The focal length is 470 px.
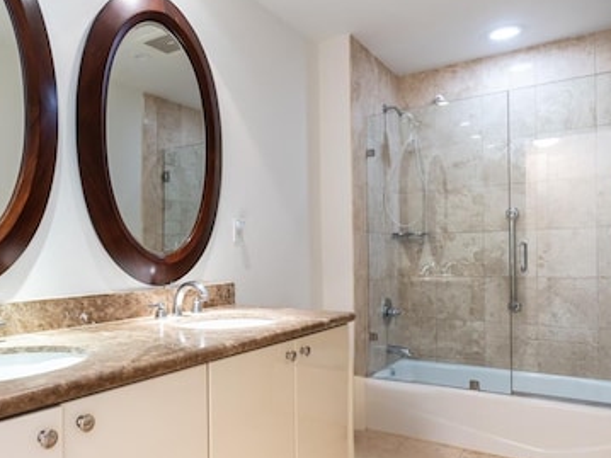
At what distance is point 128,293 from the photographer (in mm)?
1599

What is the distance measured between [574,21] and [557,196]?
102cm

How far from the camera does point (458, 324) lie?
3.47 m

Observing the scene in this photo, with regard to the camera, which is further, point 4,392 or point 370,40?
point 370,40

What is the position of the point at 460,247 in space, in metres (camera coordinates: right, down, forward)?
(1.03, 0.15, 3.53)

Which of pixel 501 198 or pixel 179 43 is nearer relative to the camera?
pixel 179 43

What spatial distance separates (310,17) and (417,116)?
3.82ft

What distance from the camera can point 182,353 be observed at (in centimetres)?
107

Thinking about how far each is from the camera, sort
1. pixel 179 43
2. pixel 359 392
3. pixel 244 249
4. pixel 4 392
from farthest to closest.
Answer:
pixel 359 392, pixel 244 249, pixel 179 43, pixel 4 392

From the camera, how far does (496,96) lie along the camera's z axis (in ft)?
11.3

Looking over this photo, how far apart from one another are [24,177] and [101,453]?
2.79 feet

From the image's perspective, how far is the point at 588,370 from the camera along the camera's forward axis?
10.3 feet

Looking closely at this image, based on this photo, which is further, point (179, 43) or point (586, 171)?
point (586, 171)

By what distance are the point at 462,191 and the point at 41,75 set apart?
9.38 feet

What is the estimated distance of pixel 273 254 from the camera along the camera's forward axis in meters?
2.56

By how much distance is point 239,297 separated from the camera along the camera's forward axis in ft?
7.40

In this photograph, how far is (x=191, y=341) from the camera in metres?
1.23

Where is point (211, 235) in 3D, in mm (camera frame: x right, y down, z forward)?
(-437, 34, 2092)

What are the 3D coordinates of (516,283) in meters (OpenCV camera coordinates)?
(1.34, 0.38, 3.40)

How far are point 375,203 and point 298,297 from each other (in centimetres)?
95

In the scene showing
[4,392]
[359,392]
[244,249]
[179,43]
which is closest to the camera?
[4,392]

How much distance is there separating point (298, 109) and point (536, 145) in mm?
1568

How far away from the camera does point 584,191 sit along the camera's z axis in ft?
10.7
